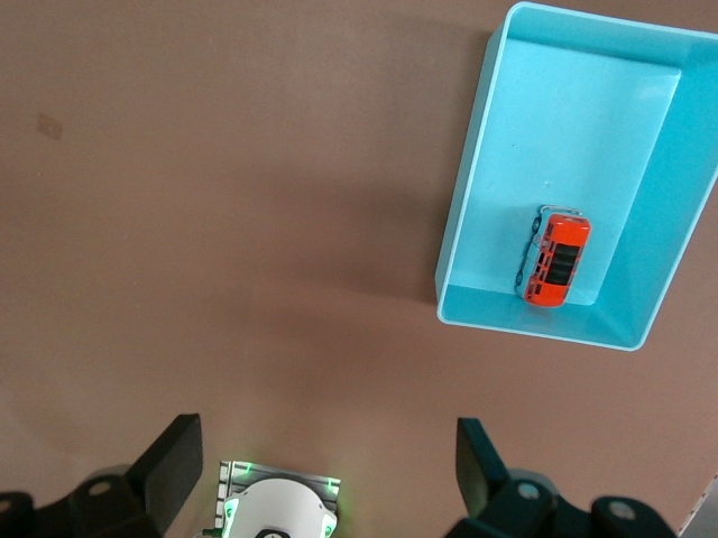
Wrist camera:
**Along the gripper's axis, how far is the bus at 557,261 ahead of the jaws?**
Approx. 348 millimeters.

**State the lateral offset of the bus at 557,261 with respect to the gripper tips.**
Right 244 millimeters.

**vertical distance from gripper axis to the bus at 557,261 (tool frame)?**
Up 30 millimeters.

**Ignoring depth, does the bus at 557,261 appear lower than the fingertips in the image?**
No.

